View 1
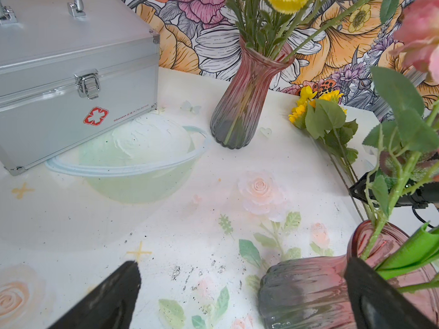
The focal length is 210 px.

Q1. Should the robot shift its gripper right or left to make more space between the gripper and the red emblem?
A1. Right.

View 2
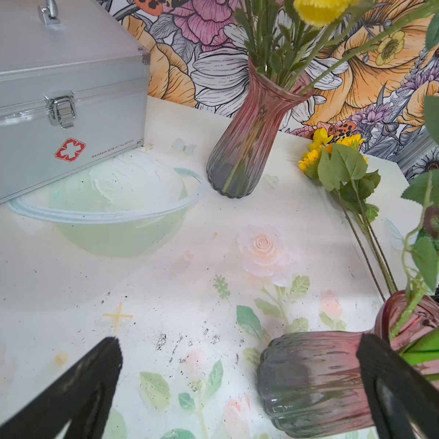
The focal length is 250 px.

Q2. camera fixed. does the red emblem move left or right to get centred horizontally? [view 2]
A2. Right.

